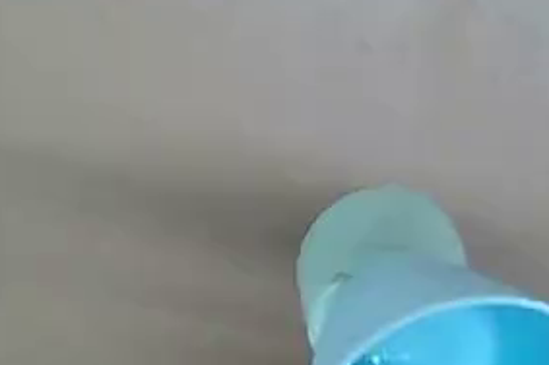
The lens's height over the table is 0.33 m.
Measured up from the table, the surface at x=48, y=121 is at 0.00 m.
